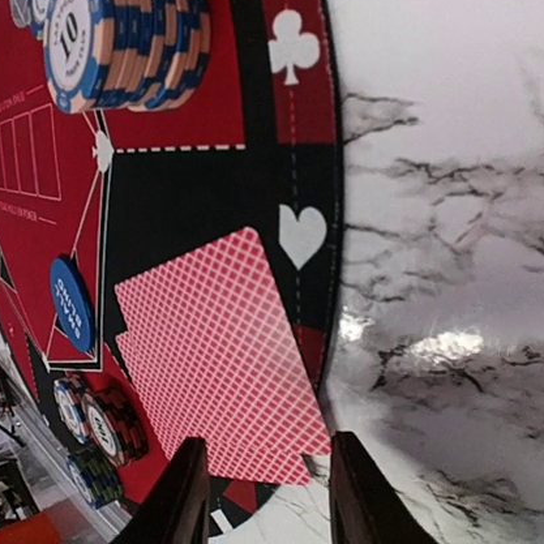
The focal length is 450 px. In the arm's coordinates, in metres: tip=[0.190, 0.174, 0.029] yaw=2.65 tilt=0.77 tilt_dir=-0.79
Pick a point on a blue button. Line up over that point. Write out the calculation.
Blue button: at (69, 304)
Spot straight below the gripper: (321, 416)
Offset right in the image ~ -0.148 m
Offset up in the image ~ -0.012 m (as if seen from straight overhead; perspective puts the point's pixel above the landing spot)
Image right, in the arm's axes = (cos(yaw), sin(yaw)) = (cos(2.65), sin(2.65)) = (-0.882, 0.472)
Image up, in the arm's axes = (-sin(yaw), cos(yaw)) = (-0.472, -0.882)
Move = offset right * image right + offset up * image up = -0.148 * (-0.882, 0.472) + (-0.012) * (-0.472, -0.882) = (0.136, -0.059) m
Goal = tip + move = (0.190, 0.174) + (0.136, -0.059) = (0.326, 0.115) m
Length of the move = sqrt(0.136**2 + (-0.059)**2) = 0.148 m
Lined up before moving (within 0.02 m)? 0.148 >= 0.02, so no
